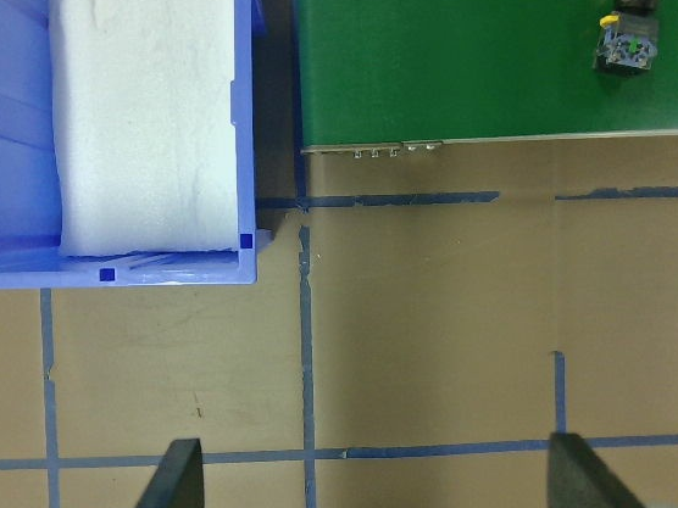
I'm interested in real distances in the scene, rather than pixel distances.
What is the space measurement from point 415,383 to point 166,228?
26.8 cm

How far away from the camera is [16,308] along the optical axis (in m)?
0.514

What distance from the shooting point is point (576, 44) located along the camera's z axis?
0.453 metres

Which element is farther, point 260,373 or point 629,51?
point 260,373

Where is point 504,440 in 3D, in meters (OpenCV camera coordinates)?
(0.157, 0.178, 0.543)

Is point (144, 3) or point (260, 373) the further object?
point (260, 373)

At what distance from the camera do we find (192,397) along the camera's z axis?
1.728 ft

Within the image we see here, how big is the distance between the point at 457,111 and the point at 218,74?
20.3 cm

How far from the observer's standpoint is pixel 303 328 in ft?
1.730

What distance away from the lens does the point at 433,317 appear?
53.2cm

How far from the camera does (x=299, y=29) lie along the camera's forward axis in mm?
449

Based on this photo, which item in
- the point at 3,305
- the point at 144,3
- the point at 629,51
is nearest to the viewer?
the point at 629,51

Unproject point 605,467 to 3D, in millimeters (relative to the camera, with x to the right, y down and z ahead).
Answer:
(60, 48, 128)

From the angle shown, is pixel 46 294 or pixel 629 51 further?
pixel 46 294

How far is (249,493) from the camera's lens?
1.756ft

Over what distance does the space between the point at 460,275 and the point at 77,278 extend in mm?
328

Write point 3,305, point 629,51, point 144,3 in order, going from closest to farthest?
1. point 629,51
2. point 144,3
3. point 3,305

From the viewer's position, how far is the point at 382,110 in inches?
17.60

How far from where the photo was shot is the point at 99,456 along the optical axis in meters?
0.527

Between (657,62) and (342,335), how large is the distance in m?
0.353

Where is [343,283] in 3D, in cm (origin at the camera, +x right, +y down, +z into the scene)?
(0.4, 2.7, 52.6)

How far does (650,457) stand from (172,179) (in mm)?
518

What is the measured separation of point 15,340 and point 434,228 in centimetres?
40.2
